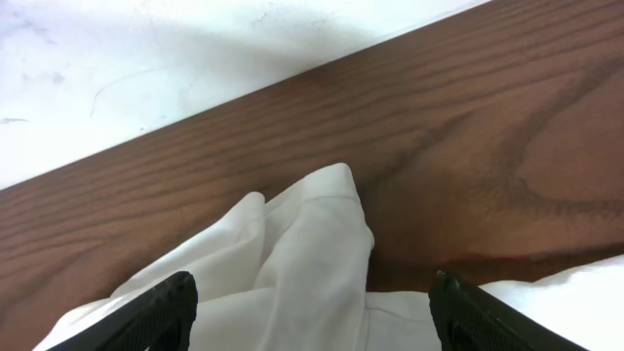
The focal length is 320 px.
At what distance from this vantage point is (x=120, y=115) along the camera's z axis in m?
0.189

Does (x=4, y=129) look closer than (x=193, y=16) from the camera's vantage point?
No

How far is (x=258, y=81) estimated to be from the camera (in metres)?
0.195

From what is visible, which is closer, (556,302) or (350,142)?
(556,302)

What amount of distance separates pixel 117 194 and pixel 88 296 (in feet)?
0.191

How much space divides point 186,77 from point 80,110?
6.4 centimetres

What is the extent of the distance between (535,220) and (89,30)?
8.46 inches

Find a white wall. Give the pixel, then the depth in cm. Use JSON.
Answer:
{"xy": [146, 58], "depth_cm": 16.2}

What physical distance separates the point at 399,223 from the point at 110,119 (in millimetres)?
177

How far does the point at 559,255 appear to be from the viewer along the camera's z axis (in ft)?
0.416

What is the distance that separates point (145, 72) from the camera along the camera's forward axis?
0.168 meters

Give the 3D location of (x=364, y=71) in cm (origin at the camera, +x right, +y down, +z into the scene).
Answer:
(2.9, -6.2, 18.6)

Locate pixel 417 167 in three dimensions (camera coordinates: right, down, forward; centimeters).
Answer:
(5.0, -0.4, 15.5)

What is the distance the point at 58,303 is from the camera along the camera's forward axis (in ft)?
0.556

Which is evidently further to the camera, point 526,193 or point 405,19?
point 405,19

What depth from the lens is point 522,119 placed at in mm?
153

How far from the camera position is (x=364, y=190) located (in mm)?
157

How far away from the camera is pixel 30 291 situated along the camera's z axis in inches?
6.97
